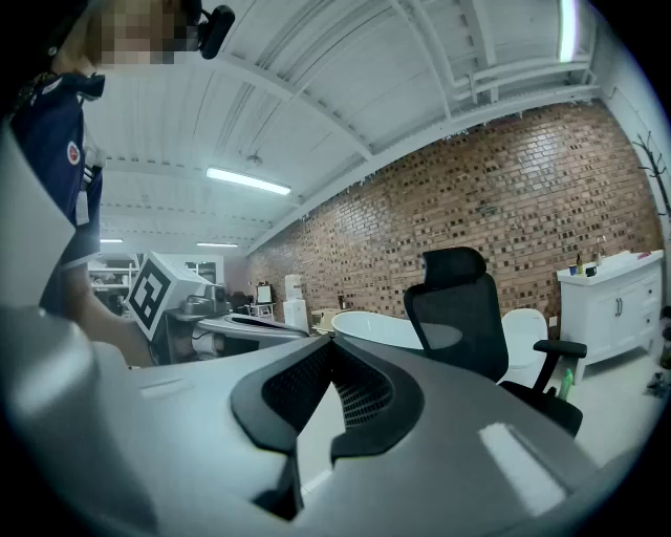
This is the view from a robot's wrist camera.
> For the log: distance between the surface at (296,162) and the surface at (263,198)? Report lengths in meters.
The distance is about 1.17m.
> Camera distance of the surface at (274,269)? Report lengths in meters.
The surface at (274,269) sits about 3.99m away.
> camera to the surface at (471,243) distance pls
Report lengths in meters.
The depth is 1.26m.
